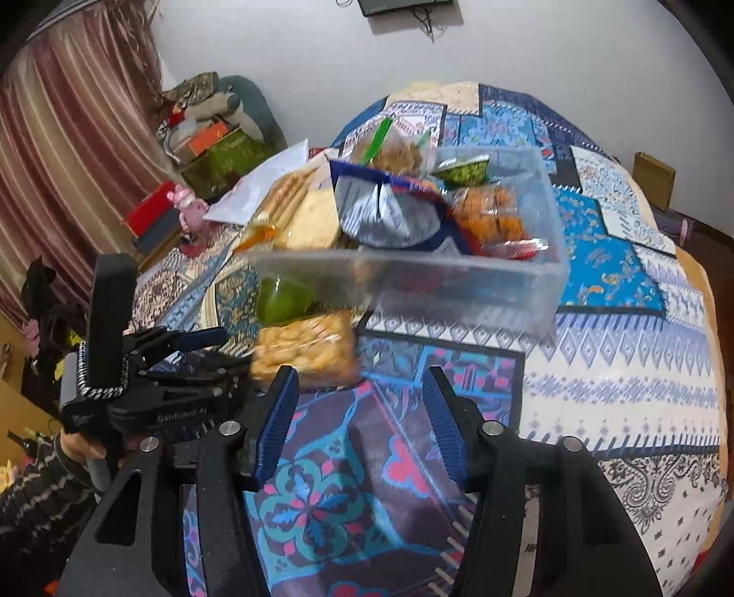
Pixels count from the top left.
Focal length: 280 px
green snack pixel: column 280, row 299
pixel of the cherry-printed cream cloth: Not in frame.
the cracker bag at column 308, row 349 camera range: 18.4 cm.
